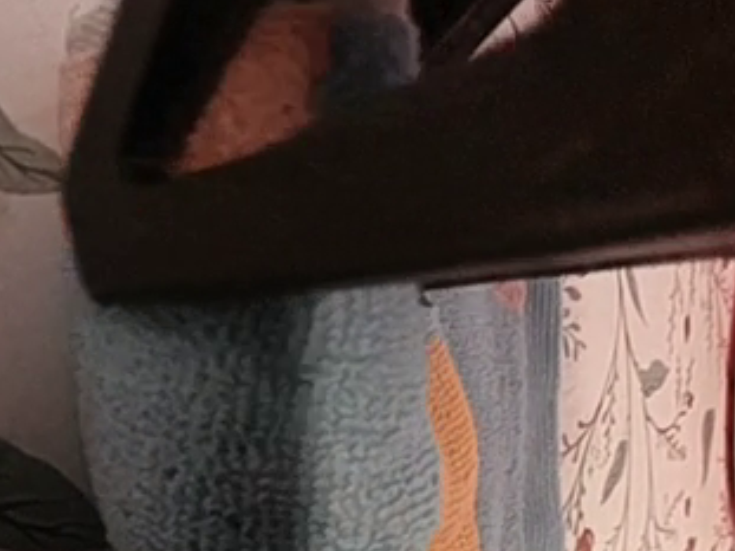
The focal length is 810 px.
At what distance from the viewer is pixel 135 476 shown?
0.073 metres

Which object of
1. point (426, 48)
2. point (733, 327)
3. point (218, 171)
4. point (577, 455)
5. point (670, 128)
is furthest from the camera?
point (733, 327)

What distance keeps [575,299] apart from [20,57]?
6.15 inches

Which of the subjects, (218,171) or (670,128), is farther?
(218,171)

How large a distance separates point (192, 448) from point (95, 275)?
20 millimetres

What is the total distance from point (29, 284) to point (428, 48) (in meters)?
0.056

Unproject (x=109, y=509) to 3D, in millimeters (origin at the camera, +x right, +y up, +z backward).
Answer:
(-25, -24, -75)

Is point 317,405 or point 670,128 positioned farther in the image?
point 317,405

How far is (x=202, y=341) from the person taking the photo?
7.1 centimetres

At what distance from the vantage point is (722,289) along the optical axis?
32.2cm

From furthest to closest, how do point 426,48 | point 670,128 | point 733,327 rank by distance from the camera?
point 733,327 > point 426,48 > point 670,128

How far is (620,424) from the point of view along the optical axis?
0.233 m

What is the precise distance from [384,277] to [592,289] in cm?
17.9

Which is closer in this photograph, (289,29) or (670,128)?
(670,128)

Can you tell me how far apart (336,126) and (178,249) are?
0.075ft

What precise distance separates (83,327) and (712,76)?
6.8 centimetres

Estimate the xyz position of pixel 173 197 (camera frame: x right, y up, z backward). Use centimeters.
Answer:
(-1.6, 0.6, -6.5)

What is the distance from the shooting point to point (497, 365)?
5.54 inches

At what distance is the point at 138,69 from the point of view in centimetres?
6.7

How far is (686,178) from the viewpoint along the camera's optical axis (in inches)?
1.22

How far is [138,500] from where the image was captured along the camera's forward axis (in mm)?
72

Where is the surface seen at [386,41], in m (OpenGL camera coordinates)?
(0.002, 0.022, -0.075)

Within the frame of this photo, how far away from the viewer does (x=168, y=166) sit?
74 mm
